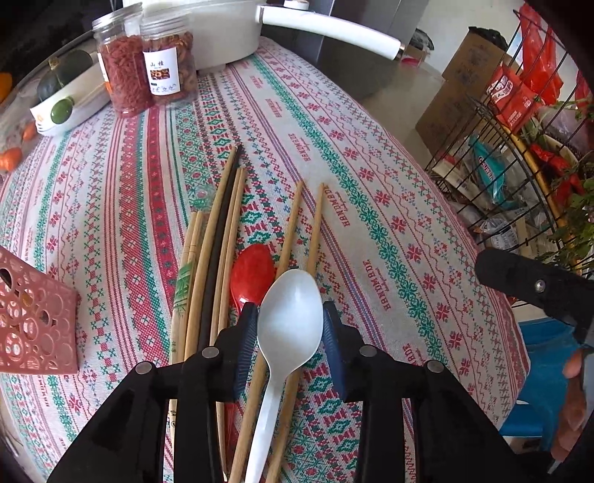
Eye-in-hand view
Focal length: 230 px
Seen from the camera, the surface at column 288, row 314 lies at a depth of 12.1 centimetres.
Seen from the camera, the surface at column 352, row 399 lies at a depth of 6.5 centimetres.
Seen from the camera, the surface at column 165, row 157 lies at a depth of 17.8 centimetres.
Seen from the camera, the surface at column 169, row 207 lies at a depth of 16.0 centimetres.
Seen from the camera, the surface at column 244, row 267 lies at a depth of 14.4 centimetres.
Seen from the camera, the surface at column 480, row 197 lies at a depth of 24.1 centimetres.
